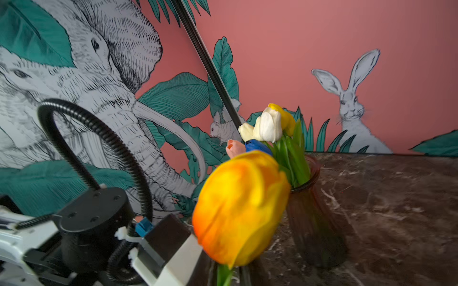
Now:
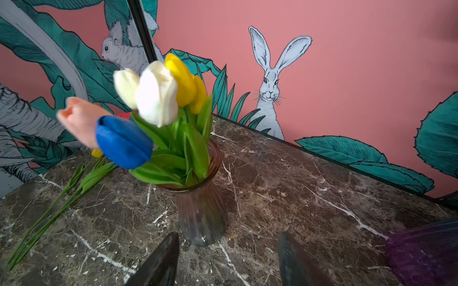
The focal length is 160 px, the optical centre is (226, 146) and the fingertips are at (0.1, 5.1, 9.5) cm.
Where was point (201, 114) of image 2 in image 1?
[294, 135]
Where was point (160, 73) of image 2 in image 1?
[269, 111]
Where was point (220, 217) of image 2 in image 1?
[337, 238]
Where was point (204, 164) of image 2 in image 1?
[305, 170]
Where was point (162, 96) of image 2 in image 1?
[274, 121]
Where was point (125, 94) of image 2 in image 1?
[246, 136]
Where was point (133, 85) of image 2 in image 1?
[249, 130]
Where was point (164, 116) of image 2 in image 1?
[276, 133]
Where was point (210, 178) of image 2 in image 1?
[312, 181]
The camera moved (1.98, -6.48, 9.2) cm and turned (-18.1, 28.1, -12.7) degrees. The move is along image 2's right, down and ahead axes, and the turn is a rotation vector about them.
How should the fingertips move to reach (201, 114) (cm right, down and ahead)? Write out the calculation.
Same point in image 1: (294, 135)
Lens distortion: small, but non-square pixels can throw off triangulation
Estimated depth ≈ 18.7 cm
Right of the camera ≈ -3.0 cm
Down from the camera ≈ -3.5 cm
From the fingertips = (right, down, depth) - fingertips = (-3.0, -3.5, 18.7) - (0.1, 5.1, 9.5) = (-3.1, -8.6, 9.2) cm
Between the fingers? no
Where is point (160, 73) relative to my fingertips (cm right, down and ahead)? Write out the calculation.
Same point in image 1: (269, 111)
Lens distortion: small
With the camera's turn undone = (269, 111) rotated by (18.1, -28.1, 12.7) degrees = (203, 56)
Shift in x = 203 - 160 = 43 px
Pixels from centre = 203 - 226 = -23 px
Depth = (focal length * move right - pixels from centre * move ahead) / shift = (160 * 1.98 - (-23) * 9.2) / 43 = (316.8 - (-211.6)) / 43 = 528.4 / 43 = 12.3 cm
Right of the camera ≈ -5.1 cm
Down from the camera ≈ -5.3 cm
From the fingertips = (right, down, depth) - fingertips = (-5.1, -5.3, 12.3) - (0.1, 5.1, 9.5) = (-5.2, -10.4, 2.8) cm
Between the fingers? no
